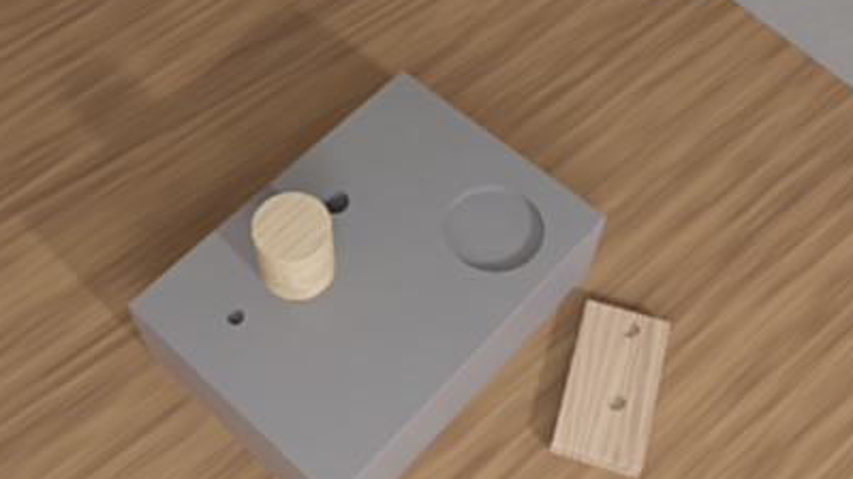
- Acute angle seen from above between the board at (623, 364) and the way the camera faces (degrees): 14
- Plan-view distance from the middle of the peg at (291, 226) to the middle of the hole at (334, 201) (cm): 3.7
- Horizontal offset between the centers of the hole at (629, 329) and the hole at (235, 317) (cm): 18.2
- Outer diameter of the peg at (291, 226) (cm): 3.3
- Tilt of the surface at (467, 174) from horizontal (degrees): 0
